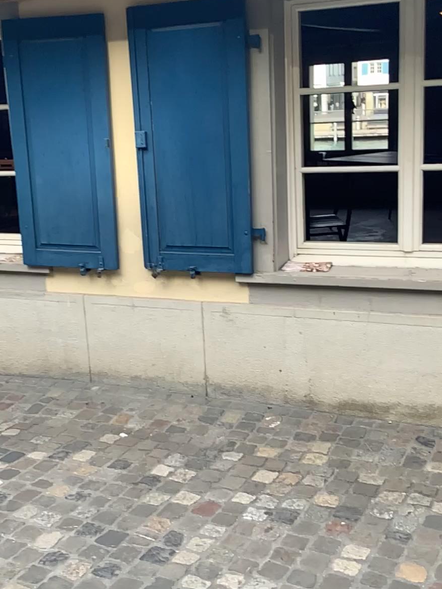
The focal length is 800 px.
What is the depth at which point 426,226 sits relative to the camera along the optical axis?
373 cm

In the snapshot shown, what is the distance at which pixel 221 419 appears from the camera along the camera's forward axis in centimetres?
378

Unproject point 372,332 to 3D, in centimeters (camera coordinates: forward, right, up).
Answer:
(367, 69, -17)

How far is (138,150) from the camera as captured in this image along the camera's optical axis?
3870 mm

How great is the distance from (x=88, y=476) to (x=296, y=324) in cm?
120

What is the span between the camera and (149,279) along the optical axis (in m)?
4.02

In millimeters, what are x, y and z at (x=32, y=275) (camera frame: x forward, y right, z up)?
(4315, -1019, 103)

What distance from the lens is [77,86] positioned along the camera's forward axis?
13.0ft

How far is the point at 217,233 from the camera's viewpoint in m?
3.81

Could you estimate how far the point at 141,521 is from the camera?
294cm

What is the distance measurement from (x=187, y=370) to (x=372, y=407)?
954 millimetres

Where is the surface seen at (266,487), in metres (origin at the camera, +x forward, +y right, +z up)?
(3.15, 0.18, -0.75)

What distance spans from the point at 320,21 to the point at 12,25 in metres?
1.53

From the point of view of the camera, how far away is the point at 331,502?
3.03 meters

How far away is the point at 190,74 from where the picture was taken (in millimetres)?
3676

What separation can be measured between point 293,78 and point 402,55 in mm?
494
